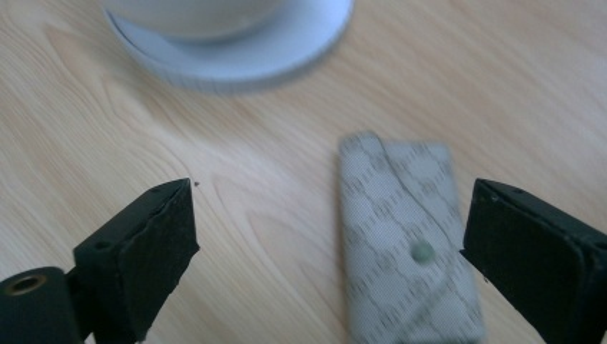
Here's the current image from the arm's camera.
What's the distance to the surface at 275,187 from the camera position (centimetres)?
Approximately 17.7 centimetres
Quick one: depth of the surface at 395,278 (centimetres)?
Approximately 14.0 centimetres
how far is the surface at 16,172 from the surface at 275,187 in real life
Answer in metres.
Approximately 0.141 metres
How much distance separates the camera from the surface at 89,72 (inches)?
Approximately 7.6 inches
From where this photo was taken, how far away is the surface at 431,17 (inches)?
Approximately 9.2 inches
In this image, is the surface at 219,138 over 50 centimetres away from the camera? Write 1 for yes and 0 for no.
0
